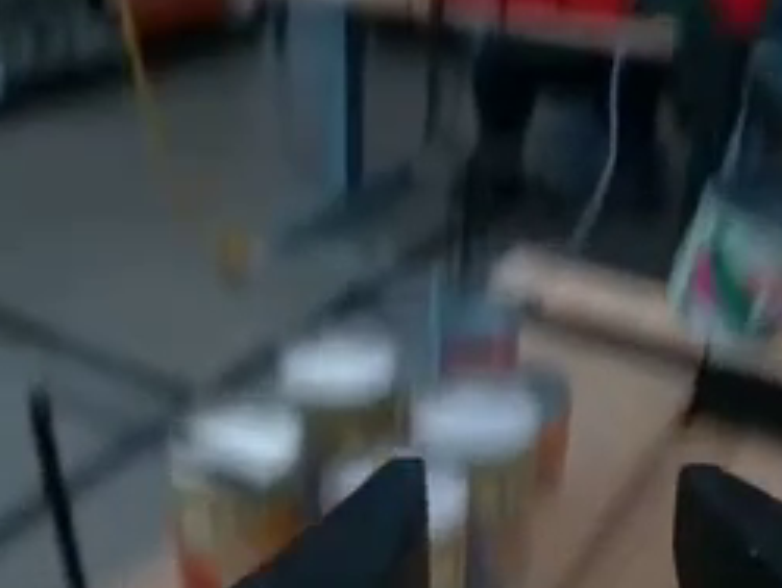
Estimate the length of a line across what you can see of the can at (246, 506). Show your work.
Physical span ≈ 6.0 cm
Edge pixels: (175, 512), (303, 503)
Span in pixels = √((303 − 175)² + (512 − 503)²) = 128 px
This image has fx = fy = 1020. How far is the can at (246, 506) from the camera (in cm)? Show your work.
Distance = focal length × physical span / span in pixels = 1020 × 6.0 / 128 = 47.8 cm
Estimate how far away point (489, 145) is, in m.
3.255
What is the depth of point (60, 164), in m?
3.526
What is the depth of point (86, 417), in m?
2.235
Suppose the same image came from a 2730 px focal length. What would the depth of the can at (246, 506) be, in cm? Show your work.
Distance = focal length × physical span / span in pixels = 2730 × 6.0 / 128 = 128.0 cm
